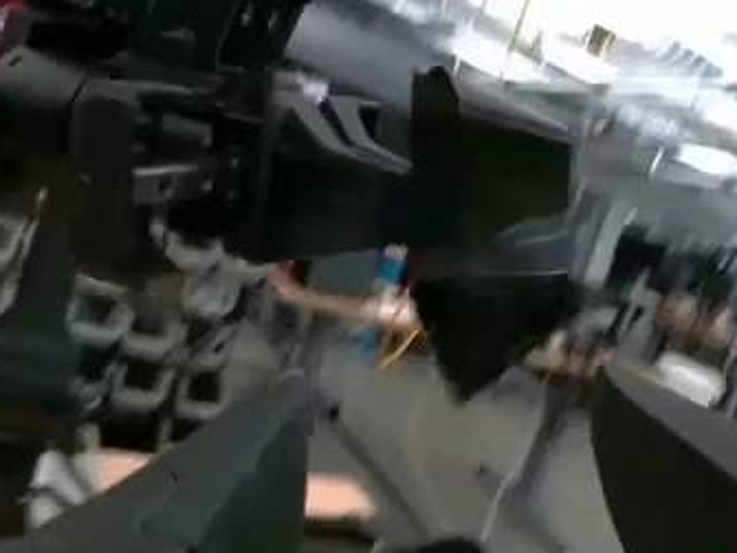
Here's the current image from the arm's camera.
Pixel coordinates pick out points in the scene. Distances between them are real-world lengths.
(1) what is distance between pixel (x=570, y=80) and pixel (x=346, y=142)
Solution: 4.84 m
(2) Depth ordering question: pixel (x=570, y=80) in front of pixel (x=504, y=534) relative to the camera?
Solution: no
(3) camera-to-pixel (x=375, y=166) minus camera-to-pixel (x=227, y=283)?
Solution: -1.88 m
